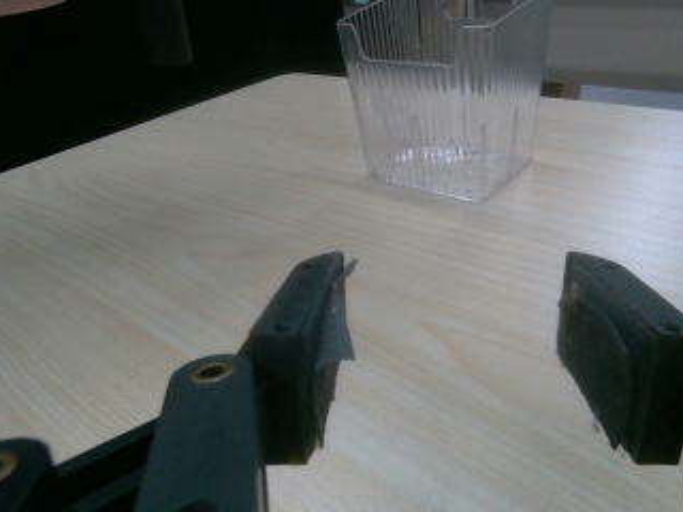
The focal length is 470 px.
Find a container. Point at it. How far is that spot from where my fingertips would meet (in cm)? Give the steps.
Where the fingertips would meet: pixel (447, 282), depth ≈ 11.2 cm
Container: pixel (445, 107), depth ≈ 27.3 cm
Forward = object depth - fingertip depth = 27.3 - 11.2 = 16.1 cm
Right of the fingertips ≈ 1.1 cm
Down from the fingertips ≈ -9.4 cm
Distance = sqrt(forward^2 + right^2 + down^2) = sqrt(16.1^2 + 1.1^2 + (-9.4)^2) = 18.7 cm
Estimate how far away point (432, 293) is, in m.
0.231
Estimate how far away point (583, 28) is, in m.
1.448
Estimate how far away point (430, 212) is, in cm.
29.6
